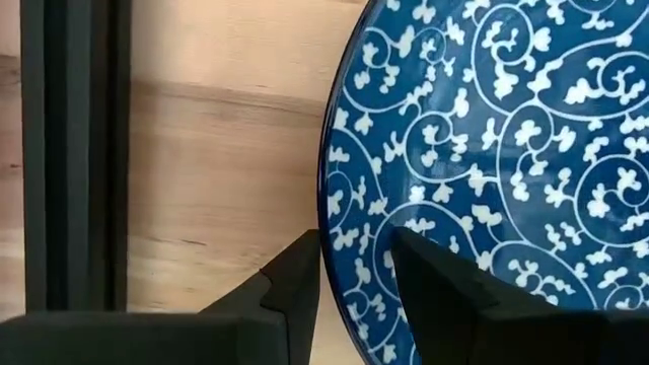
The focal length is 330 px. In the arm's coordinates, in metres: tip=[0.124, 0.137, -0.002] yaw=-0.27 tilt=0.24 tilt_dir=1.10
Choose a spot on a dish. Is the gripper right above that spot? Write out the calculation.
Dish: pixel (485, 143)
Spot straight below the gripper: (357, 242)
Error right in the image ≈ 0.043 m
Error up in the image ≈ 0.033 m
Image right, in the arm's axes = (cos(yaw), sin(yaw)) = (cos(-0.27), sin(-0.27)) = (0.964, -0.267)
Image up, in the arm's axes = (-sin(yaw), cos(yaw)) = (0.267, 0.964)
Move = error right × image right + error up × image up = 0.043 × (0.964, -0.267) + 0.033 × (0.267, 0.964) = (0.050, 0.020) m
New position = tip + move = (0.124, 0.137) + (0.050, 0.020) = (0.174, 0.157) m
Distance to move = √(0.050² + 0.020²) = 0.054 m
Lined up (within 0.02 m)? 0.054 ≥ 0.02, so no
